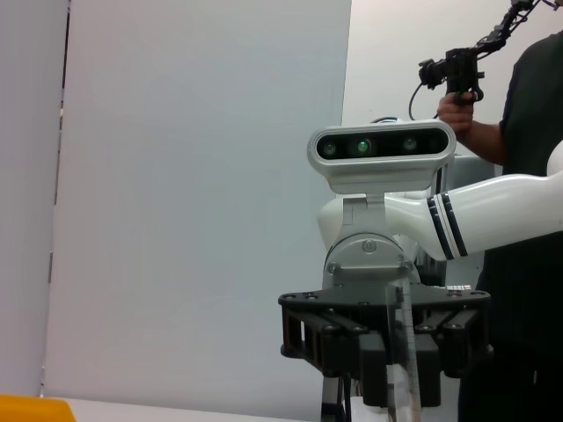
- How far from the camera would you say the point at 157,47 is? Answer in mm. Roughly is fine. Don't use digits.
- Seven hundred fifty-one millimetres.
- The point at 442,282 is how far from the camera? Answer in mm. Roughly is fine. Don't use digits.
- One thousand nine hundred fifty-nine millimetres.
- please estimate depth for the point at 280,393
Answer in mm. Roughly is fine. Don't use digits.
- Seven hundred fifty-seven millimetres.
